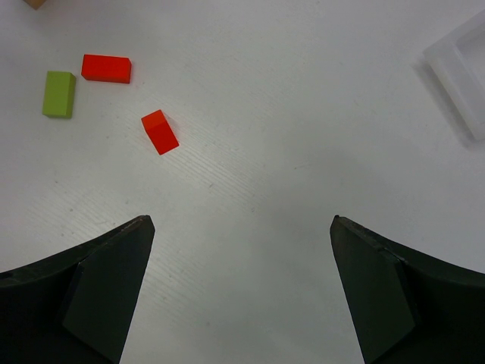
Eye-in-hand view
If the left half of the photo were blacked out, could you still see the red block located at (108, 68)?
No.
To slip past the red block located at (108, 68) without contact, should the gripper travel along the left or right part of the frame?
Right.
